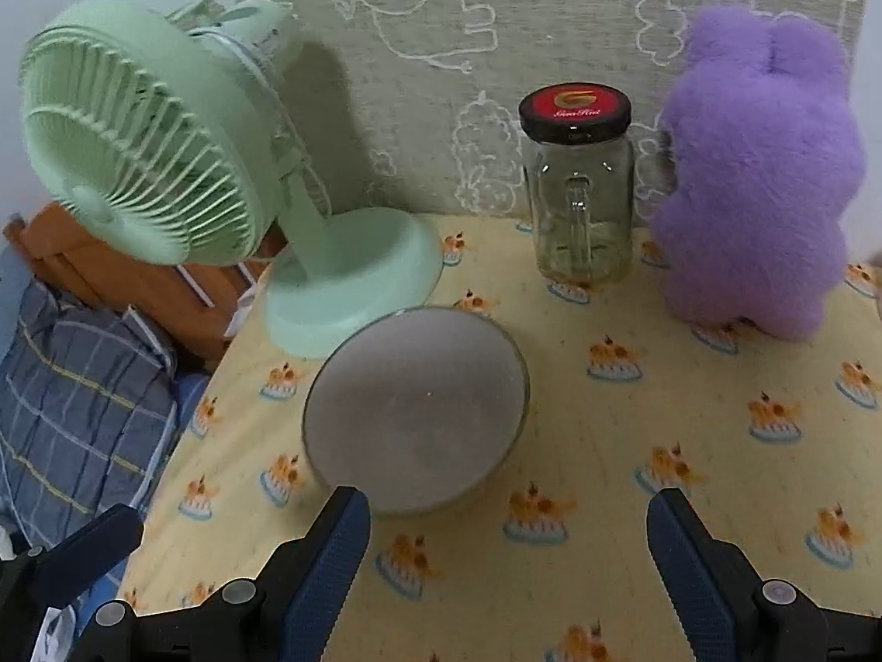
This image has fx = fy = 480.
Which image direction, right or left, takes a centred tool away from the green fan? right
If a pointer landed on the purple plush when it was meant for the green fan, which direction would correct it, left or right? left
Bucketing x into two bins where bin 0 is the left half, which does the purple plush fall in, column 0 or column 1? column 1
